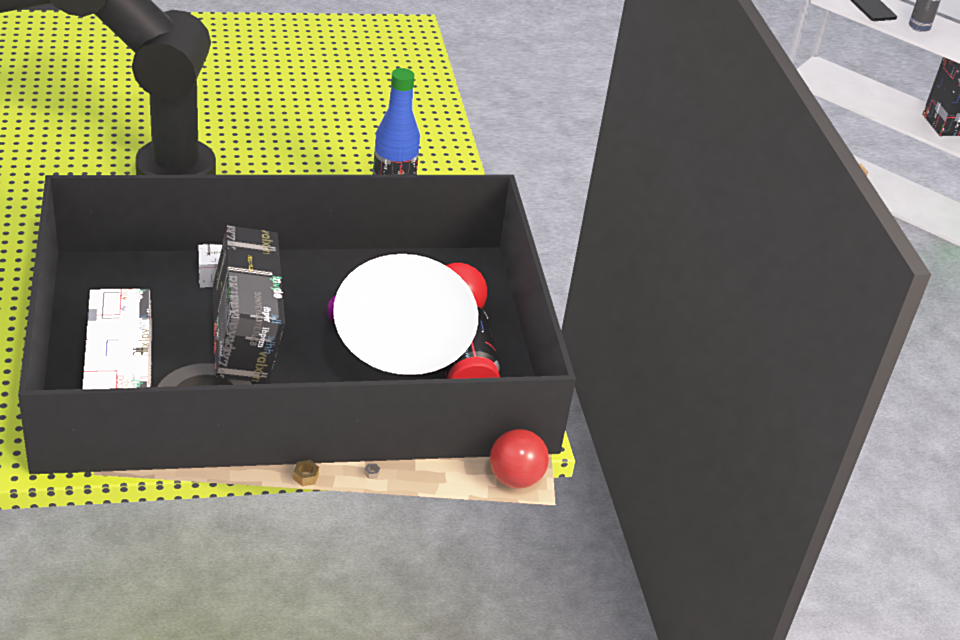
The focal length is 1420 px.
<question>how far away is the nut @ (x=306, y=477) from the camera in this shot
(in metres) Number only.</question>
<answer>1.58</answer>
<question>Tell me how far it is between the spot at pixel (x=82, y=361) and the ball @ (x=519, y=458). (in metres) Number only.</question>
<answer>0.54</answer>
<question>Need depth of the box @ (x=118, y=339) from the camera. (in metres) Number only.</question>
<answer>1.63</answer>
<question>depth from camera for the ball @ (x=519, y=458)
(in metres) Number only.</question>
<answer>1.58</answer>
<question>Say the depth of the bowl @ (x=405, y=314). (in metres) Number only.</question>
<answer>1.73</answer>
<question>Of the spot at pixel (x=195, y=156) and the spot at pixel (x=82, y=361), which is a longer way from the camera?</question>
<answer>spot at pixel (x=195, y=156)</answer>
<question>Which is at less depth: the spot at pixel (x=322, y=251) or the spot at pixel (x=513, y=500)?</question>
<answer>spot at pixel (x=513, y=500)</answer>
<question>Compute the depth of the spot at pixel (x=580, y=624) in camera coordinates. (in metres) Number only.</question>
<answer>2.46</answer>
